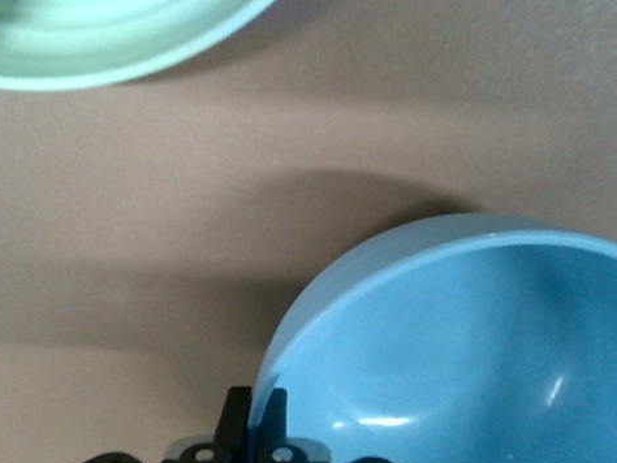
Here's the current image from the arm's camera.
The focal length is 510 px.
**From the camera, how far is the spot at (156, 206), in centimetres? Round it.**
17

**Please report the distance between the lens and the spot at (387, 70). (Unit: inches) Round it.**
6

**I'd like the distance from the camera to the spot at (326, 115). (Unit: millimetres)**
163

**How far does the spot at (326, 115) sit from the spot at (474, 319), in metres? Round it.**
0.09

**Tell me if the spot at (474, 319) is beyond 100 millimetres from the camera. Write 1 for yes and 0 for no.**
1

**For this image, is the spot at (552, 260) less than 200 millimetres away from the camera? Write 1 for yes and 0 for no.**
1

